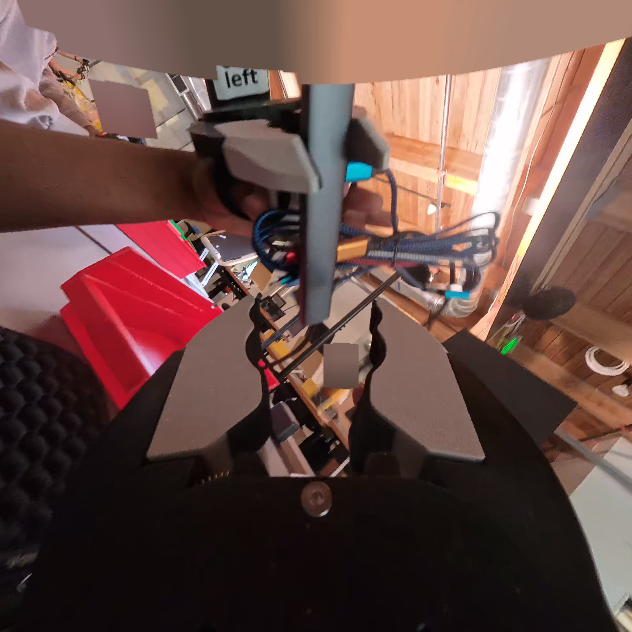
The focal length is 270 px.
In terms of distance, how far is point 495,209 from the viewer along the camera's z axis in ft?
6.515

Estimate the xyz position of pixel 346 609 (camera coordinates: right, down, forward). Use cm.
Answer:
(0.4, 4.2, 3.8)

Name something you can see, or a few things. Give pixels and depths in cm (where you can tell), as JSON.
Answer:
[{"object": "cyan plug", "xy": [357, 171]}, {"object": "gold plug", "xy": [352, 249], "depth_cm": 14.7}, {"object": "hub", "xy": [325, 205], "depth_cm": 11.8}]

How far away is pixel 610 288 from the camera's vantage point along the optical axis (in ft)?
8.096

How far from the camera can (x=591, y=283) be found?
257.2 centimetres

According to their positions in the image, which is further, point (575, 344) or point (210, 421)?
point (575, 344)

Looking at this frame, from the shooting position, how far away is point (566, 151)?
1188mm

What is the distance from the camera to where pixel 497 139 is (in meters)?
1.636

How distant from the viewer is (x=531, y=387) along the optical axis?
2.049 feet

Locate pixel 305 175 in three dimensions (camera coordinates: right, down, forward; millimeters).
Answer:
(-4, -51, 96)

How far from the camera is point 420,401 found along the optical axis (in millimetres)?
74

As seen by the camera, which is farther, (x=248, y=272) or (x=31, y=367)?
(x=248, y=272)

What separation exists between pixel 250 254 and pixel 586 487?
5018mm

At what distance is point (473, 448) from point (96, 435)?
0.252 meters

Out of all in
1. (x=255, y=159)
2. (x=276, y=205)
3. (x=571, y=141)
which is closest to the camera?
(x=255, y=159)

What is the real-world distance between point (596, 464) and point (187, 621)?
17.232ft

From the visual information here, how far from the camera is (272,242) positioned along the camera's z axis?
146 mm

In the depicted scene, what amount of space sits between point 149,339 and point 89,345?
0.151 m
